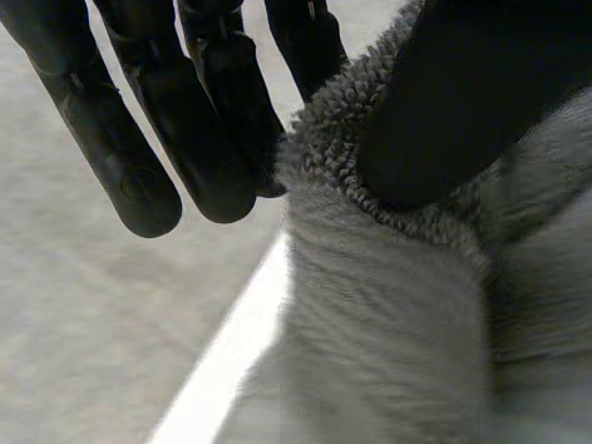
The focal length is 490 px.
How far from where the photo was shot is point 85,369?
425 mm

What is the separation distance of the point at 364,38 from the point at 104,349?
22.32 inches

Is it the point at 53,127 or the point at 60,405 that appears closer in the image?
the point at 60,405

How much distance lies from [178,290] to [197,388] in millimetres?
138

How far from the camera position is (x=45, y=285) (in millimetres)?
431

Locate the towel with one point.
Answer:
(405, 350)

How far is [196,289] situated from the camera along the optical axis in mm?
496

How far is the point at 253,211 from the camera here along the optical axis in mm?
558

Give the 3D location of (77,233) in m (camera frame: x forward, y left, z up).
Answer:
(0.458, 0.207, -0.011)

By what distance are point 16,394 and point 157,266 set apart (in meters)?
0.162

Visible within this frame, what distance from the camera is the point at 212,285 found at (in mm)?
506

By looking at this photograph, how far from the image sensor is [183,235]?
1.668 feet

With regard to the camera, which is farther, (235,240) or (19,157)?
(235,240)

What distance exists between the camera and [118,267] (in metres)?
0.466

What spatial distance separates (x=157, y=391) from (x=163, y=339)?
0.048 meters

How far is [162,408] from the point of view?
44.3 cm

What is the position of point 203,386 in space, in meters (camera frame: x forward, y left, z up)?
(0.365, 0.069, -0.124)
